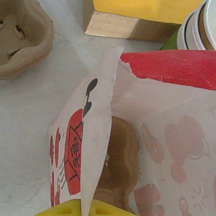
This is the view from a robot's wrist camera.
Operator: Teleop check: in the wrist view, should I jog up or down to line up with the spare pulp carrier at [2, 32], and how far?
A) up: 2 in
B) down: 2 in
Robot: A)
Operator: Should the TCP slide left or right to align with the spare pulp carrier at [2, 32]?
A) right
B) left
Robot: B)
Operator: How much does the wrist need to advance for the fingertips to be even with the spare pulp carrier at [2, 32]?
A) 46 in
B) 10 in
C) 22 in
D) 97 in
Robot: B)
